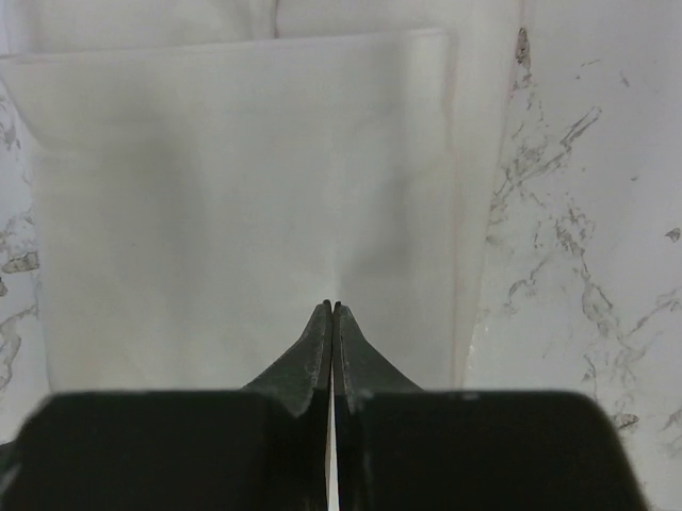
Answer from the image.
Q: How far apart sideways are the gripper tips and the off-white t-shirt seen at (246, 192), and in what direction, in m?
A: left 0.035 metres
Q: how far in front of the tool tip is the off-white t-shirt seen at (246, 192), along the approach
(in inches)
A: roughly 2.0 inches
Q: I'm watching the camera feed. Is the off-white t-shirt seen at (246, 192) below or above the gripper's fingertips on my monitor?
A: above
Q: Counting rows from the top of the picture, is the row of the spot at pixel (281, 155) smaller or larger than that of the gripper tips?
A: smaller
